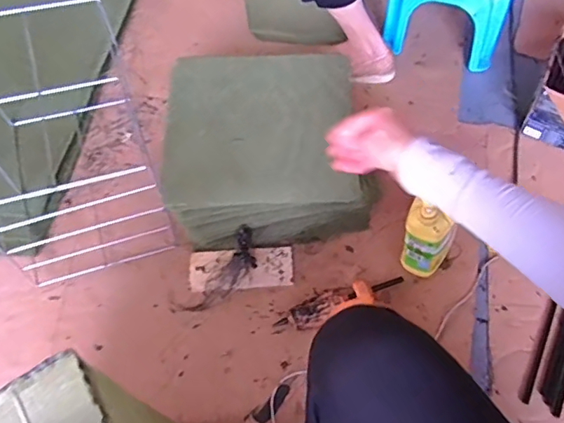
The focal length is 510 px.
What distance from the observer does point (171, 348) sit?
938mm

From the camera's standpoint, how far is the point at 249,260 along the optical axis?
3.094ft

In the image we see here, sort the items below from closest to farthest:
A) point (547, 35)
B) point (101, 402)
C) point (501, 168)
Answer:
1. point (101, 402)
2. point (501, 168)
3. point (547, 35)

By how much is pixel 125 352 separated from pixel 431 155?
26.99 inches

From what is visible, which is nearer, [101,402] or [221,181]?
[101,402]

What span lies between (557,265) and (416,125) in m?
0.768

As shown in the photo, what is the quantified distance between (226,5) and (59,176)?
0.620 meters

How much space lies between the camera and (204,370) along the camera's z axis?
91.1 cm

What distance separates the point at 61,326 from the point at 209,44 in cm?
76.3

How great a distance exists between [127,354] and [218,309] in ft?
0.581

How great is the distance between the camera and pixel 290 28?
130.7cm

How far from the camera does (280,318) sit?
93.9 centimetres

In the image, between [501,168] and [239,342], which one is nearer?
[239,342]

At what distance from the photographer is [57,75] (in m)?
1.194

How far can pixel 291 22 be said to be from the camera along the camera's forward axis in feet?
4.246

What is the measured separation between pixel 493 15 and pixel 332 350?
97.1 centimetres

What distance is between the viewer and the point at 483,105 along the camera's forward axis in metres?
1.183

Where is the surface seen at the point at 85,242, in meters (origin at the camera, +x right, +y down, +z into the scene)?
(-0.383, 0.065, 1.056)

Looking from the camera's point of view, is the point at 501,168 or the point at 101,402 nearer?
the point at 101,402

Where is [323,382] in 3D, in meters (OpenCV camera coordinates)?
(0.039, 0.158, 0.461)

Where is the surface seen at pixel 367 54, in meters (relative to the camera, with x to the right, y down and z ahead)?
(0.203, -0.363, 1.197)

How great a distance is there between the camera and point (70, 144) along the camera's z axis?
1.202 meters

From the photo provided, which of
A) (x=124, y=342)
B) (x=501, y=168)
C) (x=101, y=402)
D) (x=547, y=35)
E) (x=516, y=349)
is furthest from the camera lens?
(x=547, y=35)
